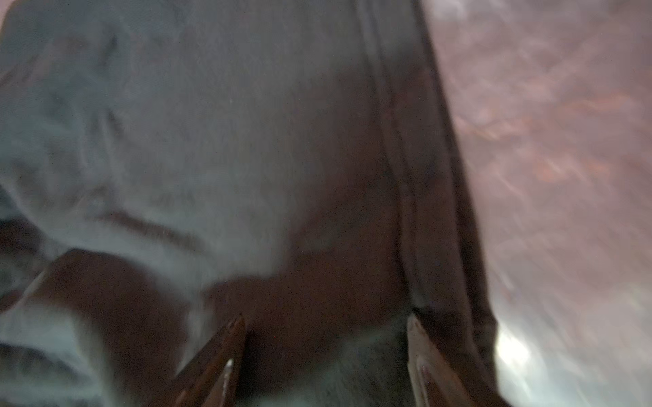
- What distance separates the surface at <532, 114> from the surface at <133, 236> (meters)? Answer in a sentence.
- The surface at <532, 114> and the surface at <133, 236> sit about 0.189 m from each other.
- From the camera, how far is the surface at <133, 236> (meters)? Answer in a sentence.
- The distance from the camera to the surface at <133, 236> is 0.126 m.
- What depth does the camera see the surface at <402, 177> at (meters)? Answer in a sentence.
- From the lens, the surface at <402, 177> is about 0.095 m away.
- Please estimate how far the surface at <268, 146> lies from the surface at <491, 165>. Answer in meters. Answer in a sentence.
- The distance from the surface at <268, 146> to the surface at <491, 165> is 0.091 m.
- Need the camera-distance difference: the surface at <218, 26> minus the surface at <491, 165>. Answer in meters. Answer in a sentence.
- Along the optical axis, the surface at <218, 26> is offset behind the surface at <491, 165> by 0.024 m.
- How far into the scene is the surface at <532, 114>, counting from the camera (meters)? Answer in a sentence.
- The surface at <532, 114> has a depth from the camera of 0.079 m.
